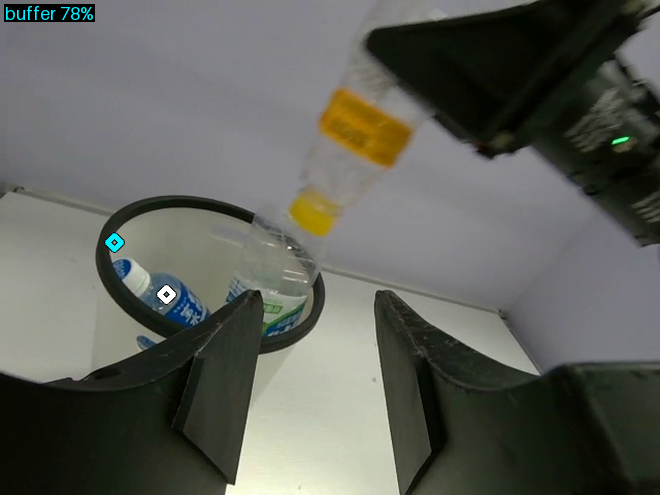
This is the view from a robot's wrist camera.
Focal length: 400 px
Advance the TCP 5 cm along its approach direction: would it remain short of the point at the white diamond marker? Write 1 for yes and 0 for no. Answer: 1
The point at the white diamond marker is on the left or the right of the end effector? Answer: left
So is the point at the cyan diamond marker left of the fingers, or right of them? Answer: left
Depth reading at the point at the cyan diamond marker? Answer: 32.4 cm
